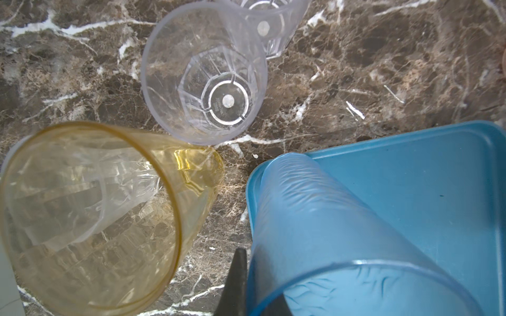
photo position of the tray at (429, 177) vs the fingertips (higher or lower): Higher.
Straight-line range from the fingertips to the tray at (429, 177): 21.7 centimeters.
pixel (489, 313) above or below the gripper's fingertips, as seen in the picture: Below.
